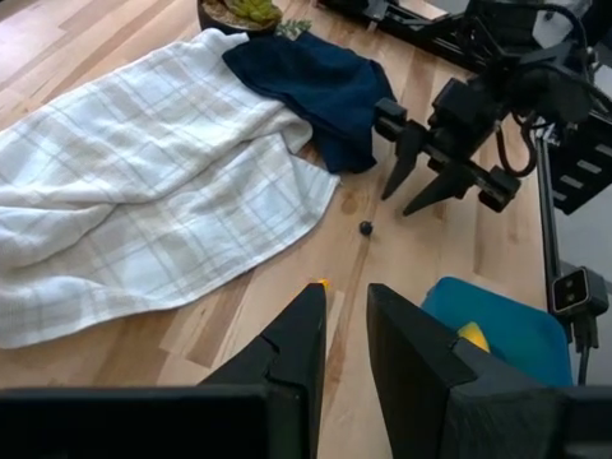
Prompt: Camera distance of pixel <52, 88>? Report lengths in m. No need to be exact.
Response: 0.45m

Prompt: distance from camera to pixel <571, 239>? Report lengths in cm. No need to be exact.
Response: 194cm

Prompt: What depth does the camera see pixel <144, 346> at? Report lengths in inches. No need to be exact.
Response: 13in

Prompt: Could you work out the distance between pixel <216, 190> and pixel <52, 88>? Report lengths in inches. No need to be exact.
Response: 8in

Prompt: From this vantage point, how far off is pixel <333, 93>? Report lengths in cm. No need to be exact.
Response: 52cm

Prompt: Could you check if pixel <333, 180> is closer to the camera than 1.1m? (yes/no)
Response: Yes

